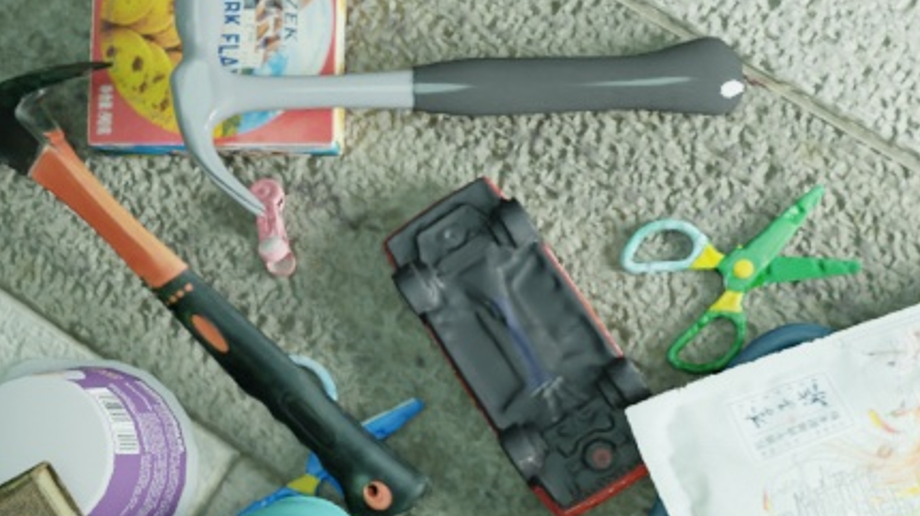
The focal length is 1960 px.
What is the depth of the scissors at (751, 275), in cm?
106.1
